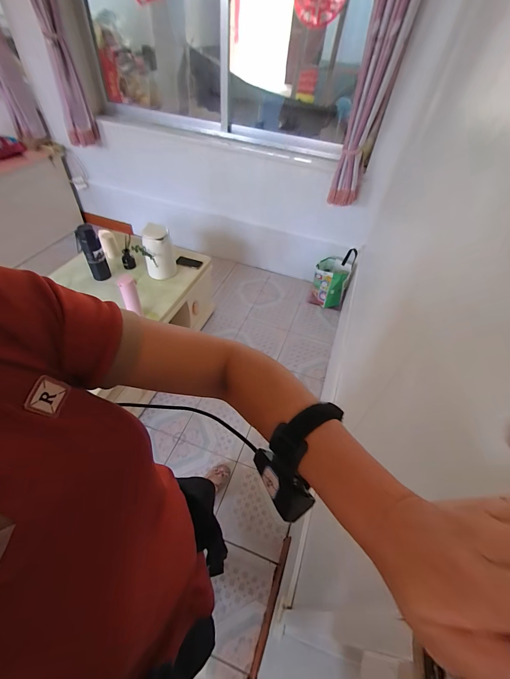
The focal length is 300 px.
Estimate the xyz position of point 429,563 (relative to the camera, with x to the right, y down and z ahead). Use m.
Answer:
(0.090, 0.116, 0.154)

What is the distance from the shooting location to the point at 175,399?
1607mm

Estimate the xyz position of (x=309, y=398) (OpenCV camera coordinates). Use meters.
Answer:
(0.054, 0.059, 0.296)

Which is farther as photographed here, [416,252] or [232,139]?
[232,139]

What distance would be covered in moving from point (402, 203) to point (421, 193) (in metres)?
0.117

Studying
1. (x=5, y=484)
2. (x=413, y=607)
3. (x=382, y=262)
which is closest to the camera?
(x=413, y=607)

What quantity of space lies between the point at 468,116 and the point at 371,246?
84.1 cm

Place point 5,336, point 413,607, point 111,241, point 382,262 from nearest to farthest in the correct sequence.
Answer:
point 413,607, point 5,336, point 111,241, point 382,262

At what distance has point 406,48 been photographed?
1.318 metres

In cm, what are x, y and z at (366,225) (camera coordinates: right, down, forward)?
(71.3, -72.7, 190.8)

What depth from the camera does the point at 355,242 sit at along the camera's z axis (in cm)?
203.4

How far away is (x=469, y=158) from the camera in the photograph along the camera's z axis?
1333mm

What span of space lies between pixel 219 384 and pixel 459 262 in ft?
6.119

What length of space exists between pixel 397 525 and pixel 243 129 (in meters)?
2.423

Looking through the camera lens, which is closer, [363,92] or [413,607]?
[413,607]

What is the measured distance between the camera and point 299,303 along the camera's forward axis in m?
2.278

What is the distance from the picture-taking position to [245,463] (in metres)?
1.407

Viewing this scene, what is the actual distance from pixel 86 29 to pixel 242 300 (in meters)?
1.857

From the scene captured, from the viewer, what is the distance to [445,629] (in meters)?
0.142

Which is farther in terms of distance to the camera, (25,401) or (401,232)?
(401,232)

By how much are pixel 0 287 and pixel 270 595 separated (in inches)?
53.33

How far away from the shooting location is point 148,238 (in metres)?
1.482

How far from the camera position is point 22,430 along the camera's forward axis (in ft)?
0.665
